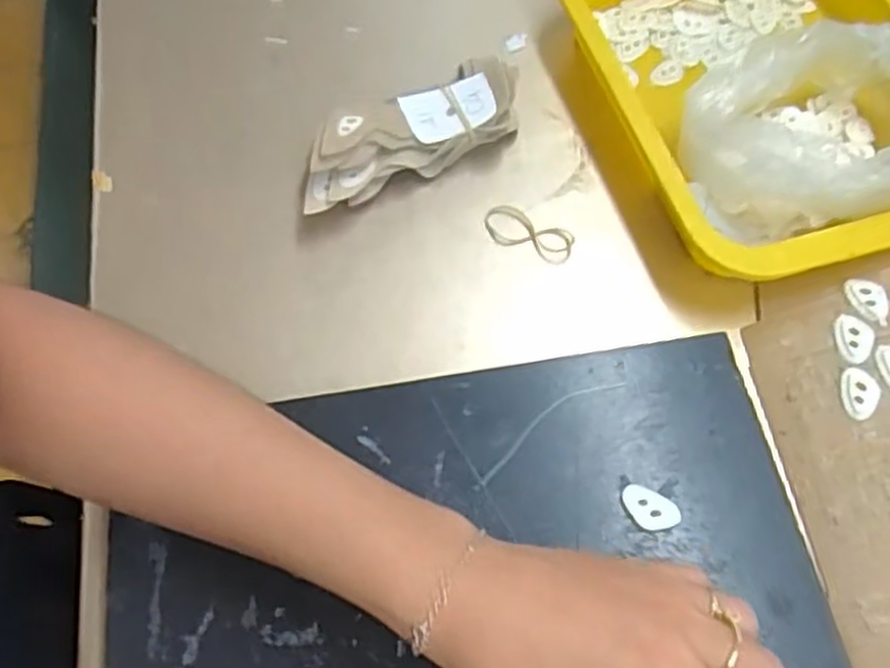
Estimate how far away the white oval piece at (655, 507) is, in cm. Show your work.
Edges: (621, 489), (679, 523)
True span ~ 3.0 cm
Apparent span = sqrt((679 - 621)**2 + (523 - 489)**2) = 67 px
Focal length ~ 780 px
Depth = focal length * true span / apparent span = 780 * 3.0 / 67 = 34.9 cm
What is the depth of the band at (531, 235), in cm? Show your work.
Edges: (483, 219), (572, 250)
True span ~ 5.3 cm
Apparent span = sqrt((572 - 483)**2 + (250 - 219)**2) = 94 px
Depth = focal length * true span / apparent span = 780 * 5.3 / 94 = 44.0 cm
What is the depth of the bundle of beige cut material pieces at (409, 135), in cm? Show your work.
Edges: (307, 173), (515, 96)
True span ~ 12.9 cm
Apparent span = sqrt((515 - 307)**2 + (173 - 96)**2) = 222 px
Depth = focal length * true span / apparent span = 780 * 12.9 / 222 = 45.3 cm
